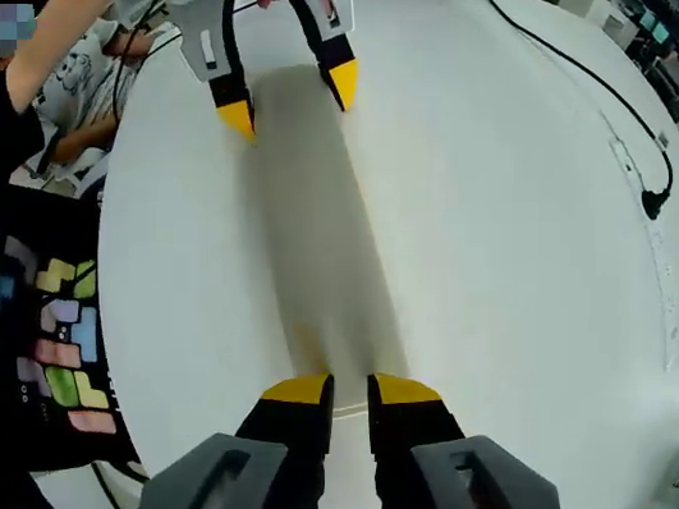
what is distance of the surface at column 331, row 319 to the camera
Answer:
about 0.126 metres
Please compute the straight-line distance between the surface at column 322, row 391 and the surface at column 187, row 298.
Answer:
about 0.129 metres
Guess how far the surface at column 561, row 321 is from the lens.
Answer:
about 0.142 metres
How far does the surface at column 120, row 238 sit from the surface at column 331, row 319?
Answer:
about 0.208 metres
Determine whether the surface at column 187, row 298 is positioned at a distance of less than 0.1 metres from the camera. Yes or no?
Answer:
no
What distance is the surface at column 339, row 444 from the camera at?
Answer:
about 0.139 metres
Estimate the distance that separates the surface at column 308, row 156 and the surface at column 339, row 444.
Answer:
about 0.176 metres
